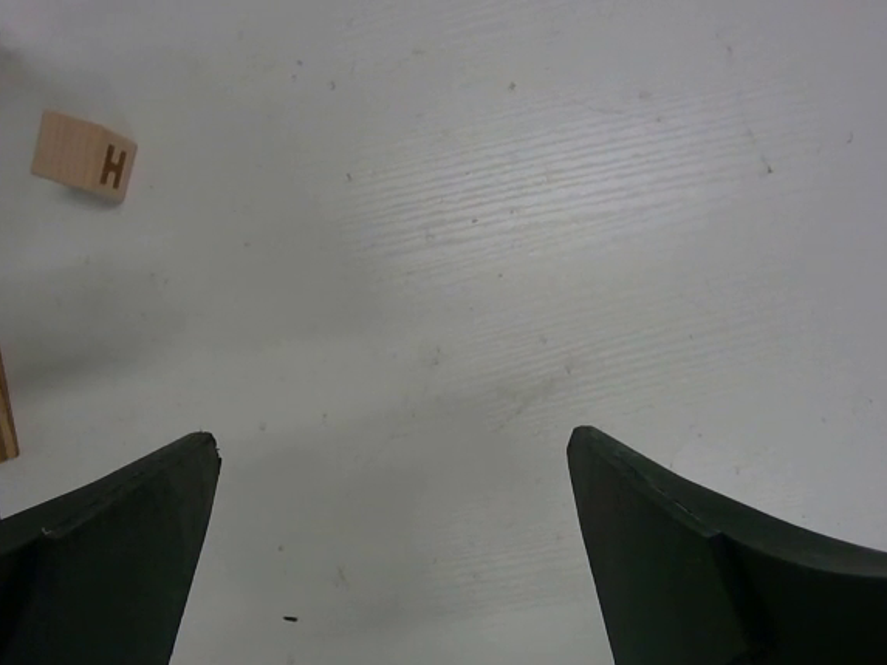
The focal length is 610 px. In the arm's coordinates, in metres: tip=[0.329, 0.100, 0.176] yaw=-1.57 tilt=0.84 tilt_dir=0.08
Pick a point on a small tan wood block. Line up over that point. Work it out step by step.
Small tan wood block: at (78, 153)
Going straight down, the gripper lands at: (431, 392)
Offset right in the picture ≈ -0.153 m
Offset up in the picture ≈ 0.110 m
Picture right, in the arm's axes = (cos(yaw), sin(yaw)) = (cos(-1.57), sin(-1.57)) = (0.001, -1.000)
Picture up, in the arm's axes = (-sin(yaw), cos(yaw)) = (1.000, 0.001)
Move = offset right · picture right + offset up · picture up = -0.153 · (0.001, -1.000) + 0.110 · (1.000, 0.001) = (0.110, 0.153) m
Goal = tip + move = (0.329, 0.100) + (0.110, 0.153) = (0.439, 0.253) m
Length of the move = √(0.110² + 0.153²) = 0.188 m
Already lined up (within 0.02 m)? 0.188 ≥ 0.02, so no
